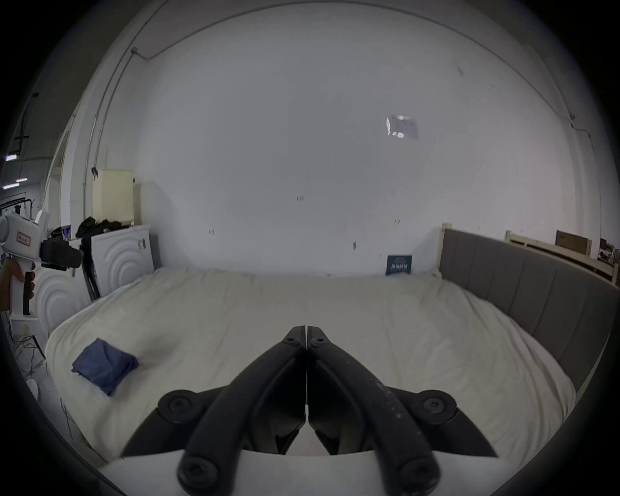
### What distance separates point (209,158) from the camera (mm)? A rough figure will do. Don't use digits.
One thousand eighty-three millimetres

### depth check: point (365,323) beyond point (302,289)? Reply YES or NO.
NO

### If I'm looking through this camera, how far away is point (246,273) (mm)? A rough figure will do. Don't use digits.
One thousand one hundred seventeen millimetres

### Could you check if point (239,194) is closer to the camera than 500 millimetres? Reply YES or NO.
NO

### If I'm looking through this camera, how far away is point (334,128) (mm)? A rough figure will do. Don't use digits.
Nine hundred eighty-one millimetres

### What's the distance between point (302,289) and point (372,193) (mm)? A rough figure will do. Don't use digits.
Seven hundred one millimetres

### Find out if point (372,193) is farther than 2400 millimetres from the camera
Reply YES or NO.
NO

### what is distance between point (239,194) and point (334,128)
Use mm. A rough figure will do. Don't use digits.
Seven hundred forty-seven millimetres

